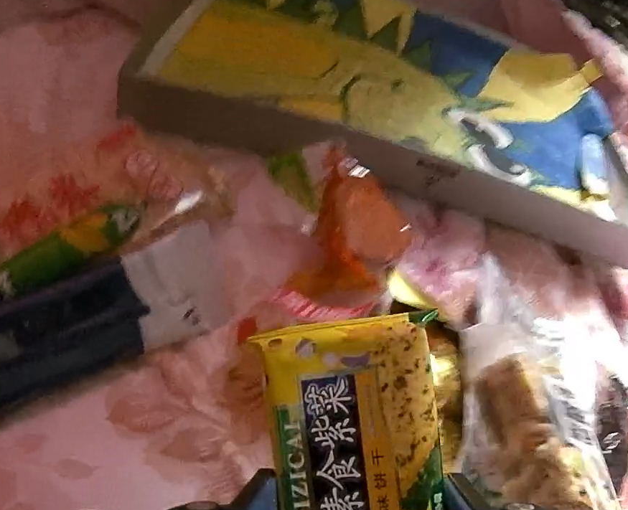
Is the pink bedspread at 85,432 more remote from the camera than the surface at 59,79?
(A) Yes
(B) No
(B)
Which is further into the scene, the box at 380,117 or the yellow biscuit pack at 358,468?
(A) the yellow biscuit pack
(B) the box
(B)
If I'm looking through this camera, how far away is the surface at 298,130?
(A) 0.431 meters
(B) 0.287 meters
(B)
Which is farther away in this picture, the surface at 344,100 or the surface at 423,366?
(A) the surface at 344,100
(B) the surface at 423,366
(A)
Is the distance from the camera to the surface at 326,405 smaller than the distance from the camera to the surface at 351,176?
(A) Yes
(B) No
(A)
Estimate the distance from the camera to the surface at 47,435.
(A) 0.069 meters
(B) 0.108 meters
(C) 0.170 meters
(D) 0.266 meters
(C)
